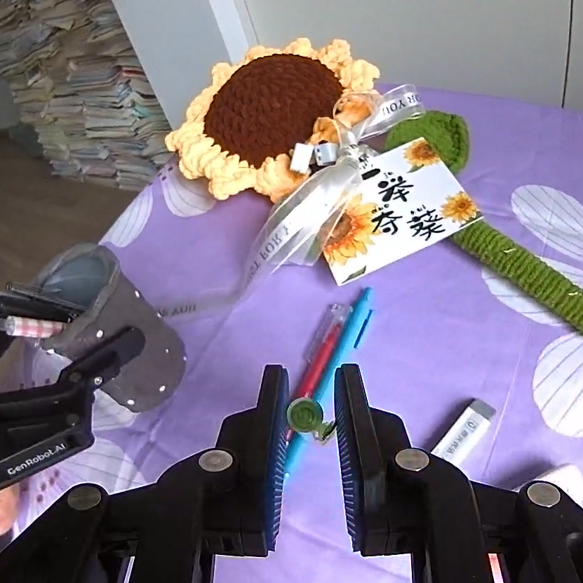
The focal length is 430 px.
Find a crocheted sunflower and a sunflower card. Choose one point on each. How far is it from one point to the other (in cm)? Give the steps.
Crocheted sunflower: pixel (276, 100), depth ≈ 34.6 cm
Sunflower card: pixel (408, 205), depth ≈ 29.6 cm
Difference in the image plane ≈ 13.7 cm
Depth difference = 34.6 − 29.6 = 5.0 cm
Distance = √(difference in the image plane² + depth difference²) = √(13.7² + 5.0²) = 14.6 cm
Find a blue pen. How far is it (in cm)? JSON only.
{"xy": [357, 322], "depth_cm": 27.3}
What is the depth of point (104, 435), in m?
0.26
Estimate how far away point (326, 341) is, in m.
0.27
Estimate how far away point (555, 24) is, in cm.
46.2
